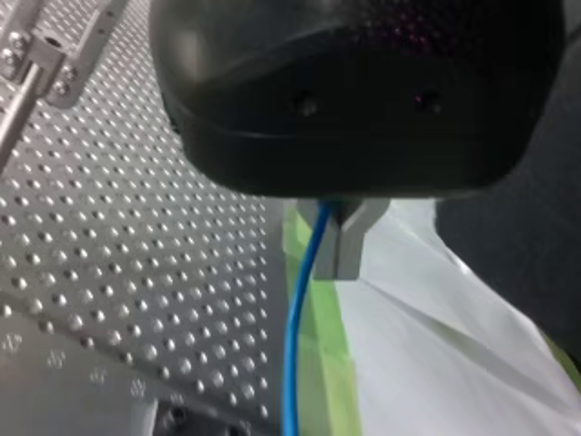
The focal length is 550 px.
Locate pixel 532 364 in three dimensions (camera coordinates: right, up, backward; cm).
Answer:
(27.3, -16.5, -61.6)

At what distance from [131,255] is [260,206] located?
172 mm

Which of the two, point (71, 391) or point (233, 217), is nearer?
point (71, 391)

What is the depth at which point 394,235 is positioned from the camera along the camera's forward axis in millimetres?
675

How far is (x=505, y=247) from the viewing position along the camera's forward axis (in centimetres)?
77.0

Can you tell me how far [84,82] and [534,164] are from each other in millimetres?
711

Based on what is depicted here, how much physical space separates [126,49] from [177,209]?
0.821ft

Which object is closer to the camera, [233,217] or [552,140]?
[233,217]

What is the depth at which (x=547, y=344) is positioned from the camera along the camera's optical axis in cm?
70.1

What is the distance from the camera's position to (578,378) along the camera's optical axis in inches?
26.33

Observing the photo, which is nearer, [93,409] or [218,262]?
[93,409]

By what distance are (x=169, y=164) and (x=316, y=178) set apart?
36.8cm

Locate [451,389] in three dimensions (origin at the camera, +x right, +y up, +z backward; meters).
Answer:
(0.133, -0.142, -0.452)

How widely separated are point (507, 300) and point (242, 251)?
49.3 centimetres

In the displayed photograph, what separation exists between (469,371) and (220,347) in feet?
0.942

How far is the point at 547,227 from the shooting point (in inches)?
29.29

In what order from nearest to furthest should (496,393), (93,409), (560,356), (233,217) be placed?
1. (93,409)
2. (233,217)
3. (496,393)
4. (560,356)

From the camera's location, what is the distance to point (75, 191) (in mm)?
344

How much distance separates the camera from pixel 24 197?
31.3cm

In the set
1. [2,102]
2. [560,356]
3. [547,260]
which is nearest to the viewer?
[2,102]

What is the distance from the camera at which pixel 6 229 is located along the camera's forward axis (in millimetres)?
286

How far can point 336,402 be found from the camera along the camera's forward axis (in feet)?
1.126

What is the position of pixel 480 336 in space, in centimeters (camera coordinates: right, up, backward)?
(20.3, -12.8, -58.7)
